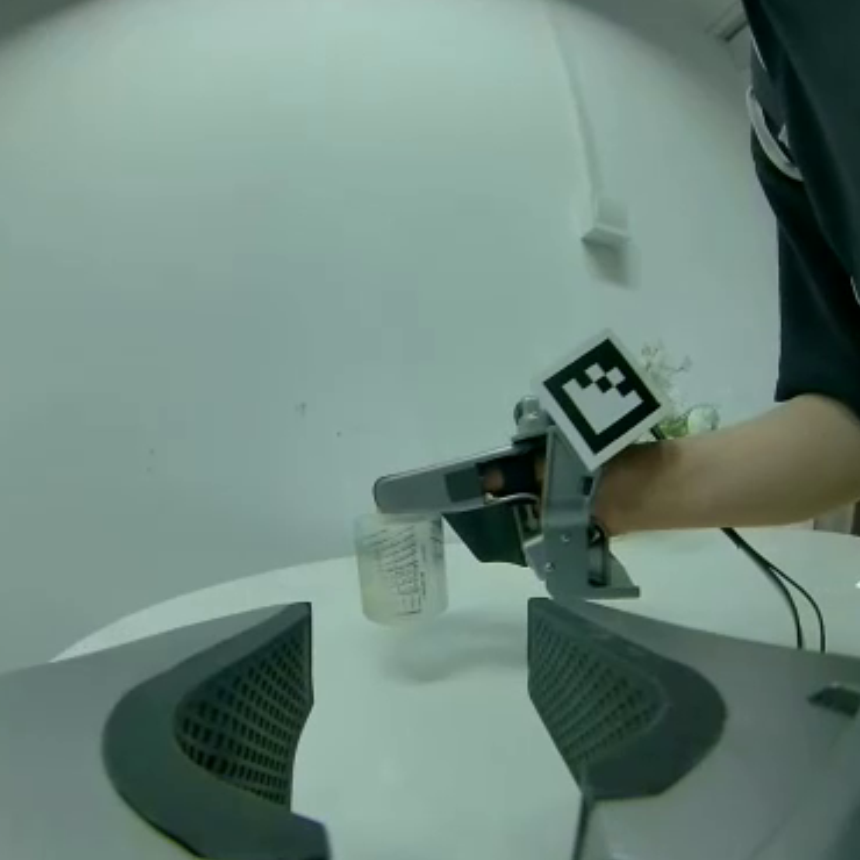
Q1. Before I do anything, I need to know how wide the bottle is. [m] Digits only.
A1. 0.062

